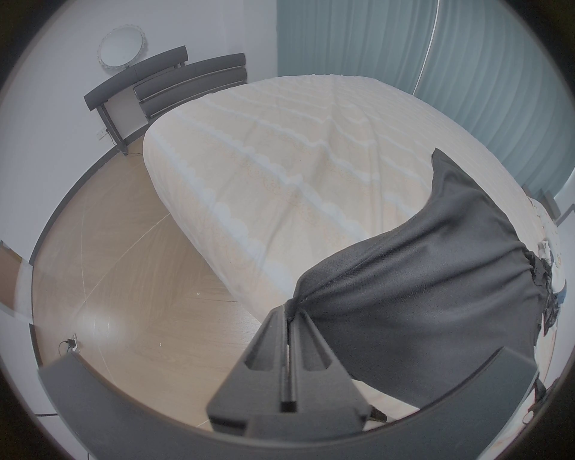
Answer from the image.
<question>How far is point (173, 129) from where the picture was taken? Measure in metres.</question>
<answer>It's about 0.234 metres away.</answer>
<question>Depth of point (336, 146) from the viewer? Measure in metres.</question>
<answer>Point (336, 146) sits about 0.193 metres away.</answer>
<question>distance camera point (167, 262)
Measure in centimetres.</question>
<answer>Depth: 53.7 centimetres.</answer>
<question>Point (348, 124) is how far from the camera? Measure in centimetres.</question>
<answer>Somewhere near 23.3 centimetres.</answer>
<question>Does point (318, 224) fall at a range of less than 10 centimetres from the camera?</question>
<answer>Nope.</answer>
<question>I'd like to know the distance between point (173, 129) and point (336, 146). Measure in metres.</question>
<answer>They're about 0.311 metres apart.</answer>
